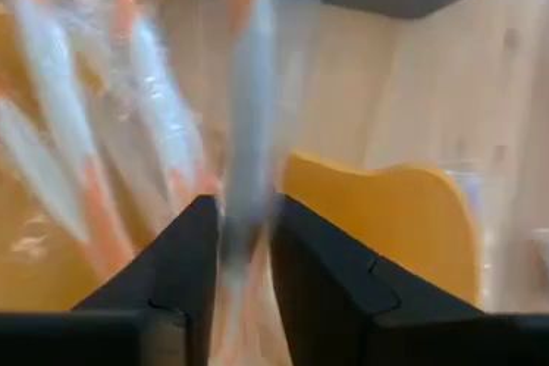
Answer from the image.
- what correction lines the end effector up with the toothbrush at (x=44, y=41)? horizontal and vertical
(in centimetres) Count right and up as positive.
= [-5.7, 3.3]
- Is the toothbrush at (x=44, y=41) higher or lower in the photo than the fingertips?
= higher
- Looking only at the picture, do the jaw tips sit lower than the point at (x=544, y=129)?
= yes
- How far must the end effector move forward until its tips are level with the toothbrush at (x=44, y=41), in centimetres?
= 4.3
